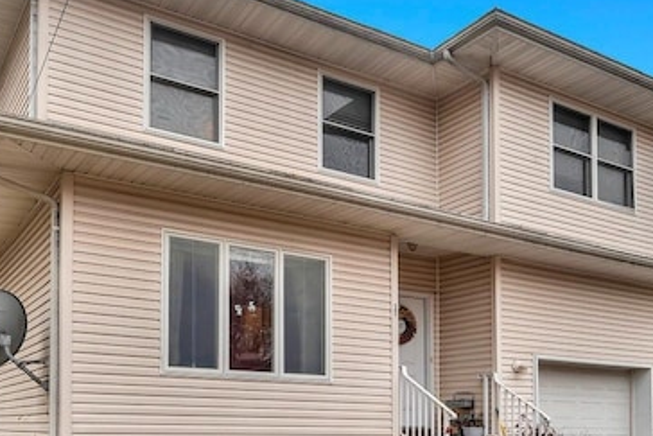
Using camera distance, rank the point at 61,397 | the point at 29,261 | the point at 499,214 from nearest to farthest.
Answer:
the point at 61,397 < the point at 29,261 < the point at 499,214

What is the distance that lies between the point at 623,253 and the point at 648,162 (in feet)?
7.79

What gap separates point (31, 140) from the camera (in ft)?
23.2

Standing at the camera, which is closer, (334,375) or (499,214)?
(334,375)

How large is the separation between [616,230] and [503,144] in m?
2.64

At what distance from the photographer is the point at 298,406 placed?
29.7ft

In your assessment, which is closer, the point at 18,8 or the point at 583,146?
the point at 18,8

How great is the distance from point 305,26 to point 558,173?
14.9 feet

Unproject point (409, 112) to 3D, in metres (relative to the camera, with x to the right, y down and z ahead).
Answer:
(1.19, -1.51, 11.89)

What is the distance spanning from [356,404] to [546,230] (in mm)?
4043

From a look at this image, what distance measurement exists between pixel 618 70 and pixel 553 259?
9.31 ft

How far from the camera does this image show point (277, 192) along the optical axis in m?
8.60

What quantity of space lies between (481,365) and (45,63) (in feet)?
21.6

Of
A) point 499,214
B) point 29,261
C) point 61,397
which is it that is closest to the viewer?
point 61,397

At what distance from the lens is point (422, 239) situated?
10.5 meters

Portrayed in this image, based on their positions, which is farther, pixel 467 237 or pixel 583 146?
pixel 583 146

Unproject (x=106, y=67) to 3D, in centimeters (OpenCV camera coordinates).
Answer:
(-237, -163, 899)

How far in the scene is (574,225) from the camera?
1218cm

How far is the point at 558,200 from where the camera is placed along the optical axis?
39.5 ft

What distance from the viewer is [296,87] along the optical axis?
1055 centimetres

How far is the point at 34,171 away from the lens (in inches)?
308

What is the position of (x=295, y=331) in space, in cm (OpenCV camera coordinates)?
(-35, 125, 921)

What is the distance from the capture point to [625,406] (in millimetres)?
13084
